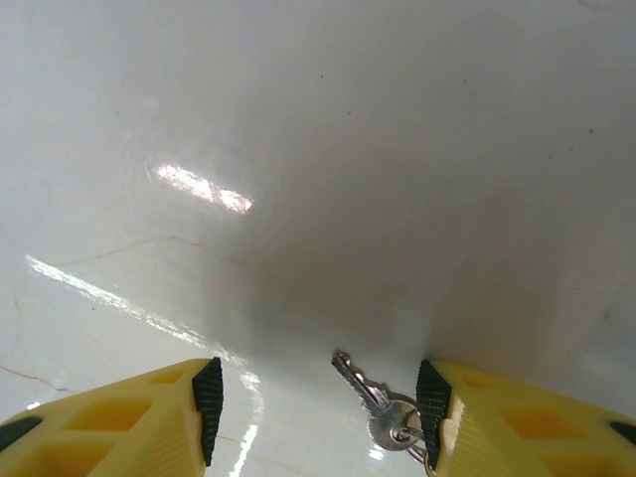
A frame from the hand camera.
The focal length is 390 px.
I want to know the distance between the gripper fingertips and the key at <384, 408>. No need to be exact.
2 cm
